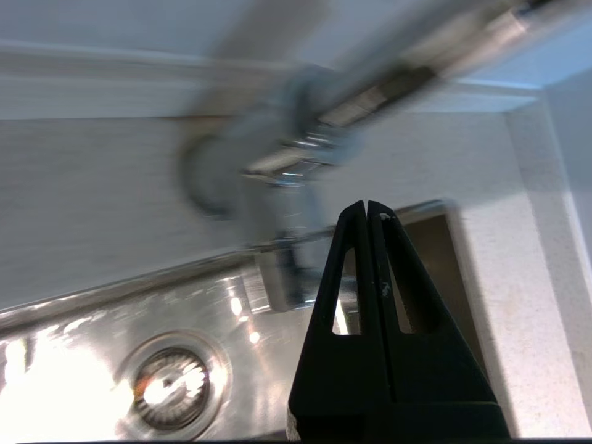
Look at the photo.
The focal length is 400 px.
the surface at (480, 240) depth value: 17 in
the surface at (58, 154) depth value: 10 in
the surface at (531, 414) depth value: 17 in
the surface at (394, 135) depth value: 16 in
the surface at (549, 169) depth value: 18 in
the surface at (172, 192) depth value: 11 in
